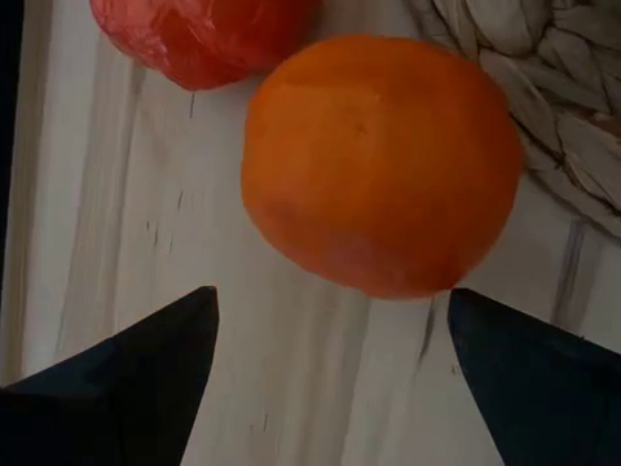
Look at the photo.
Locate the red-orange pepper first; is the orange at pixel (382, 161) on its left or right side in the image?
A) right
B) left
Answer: A
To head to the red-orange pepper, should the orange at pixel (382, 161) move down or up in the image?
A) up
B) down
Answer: A
